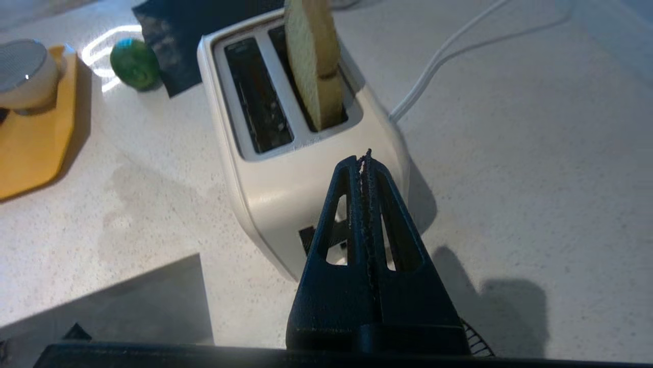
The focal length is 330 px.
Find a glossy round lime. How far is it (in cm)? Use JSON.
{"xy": [134, 63], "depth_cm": 48.7}
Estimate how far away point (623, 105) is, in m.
0.40
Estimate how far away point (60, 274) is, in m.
0.39
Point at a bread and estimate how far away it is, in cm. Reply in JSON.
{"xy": [311, 39], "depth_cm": 20.4}
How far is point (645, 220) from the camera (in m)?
0.34
